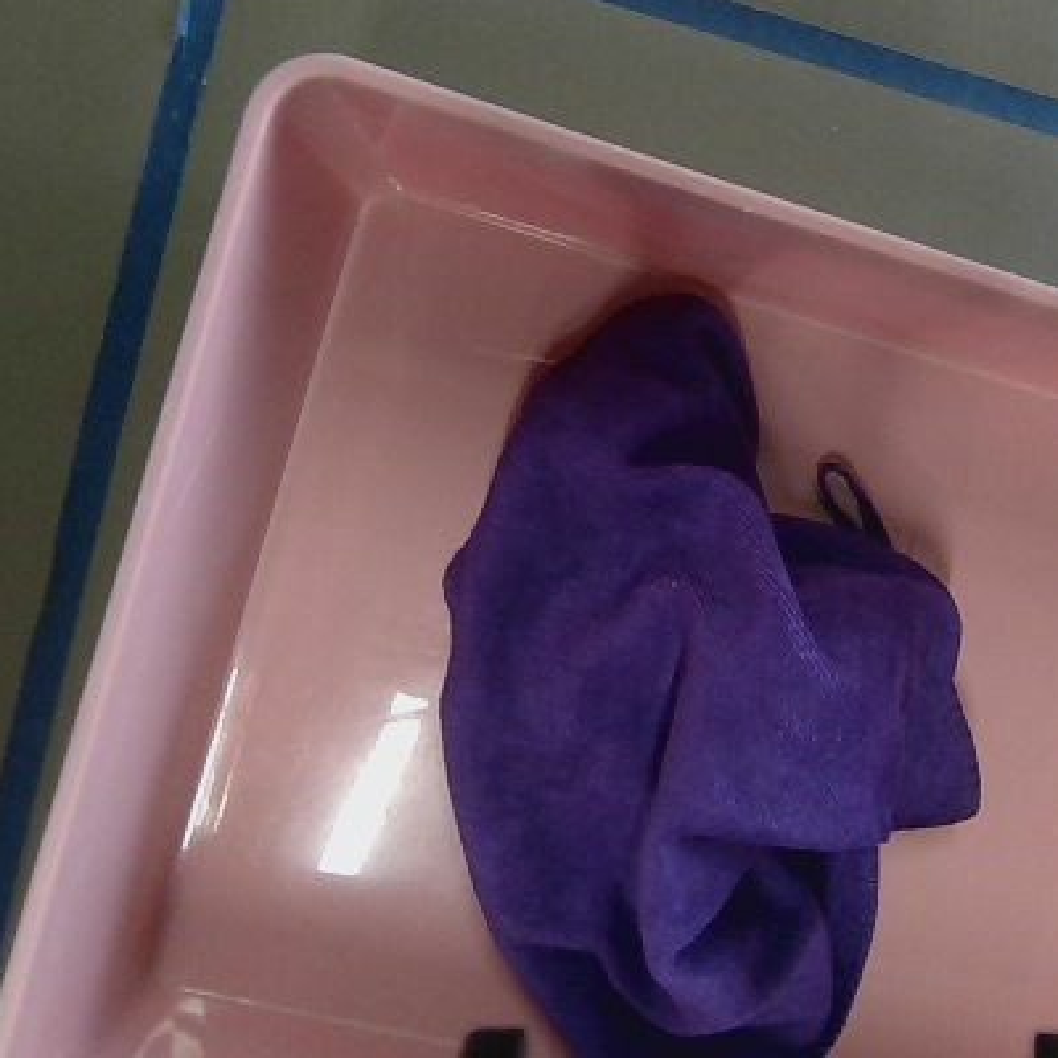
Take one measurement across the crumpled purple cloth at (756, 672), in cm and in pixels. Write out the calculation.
True span ≈ 13.5 cm
Opposite edges: (440, 713), (957, 647)
Span in pixels = √((957 - 440)² + (713 - 647)²) = 521 px
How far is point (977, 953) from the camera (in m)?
0.358
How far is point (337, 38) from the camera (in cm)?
32.3
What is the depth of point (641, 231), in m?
0.300
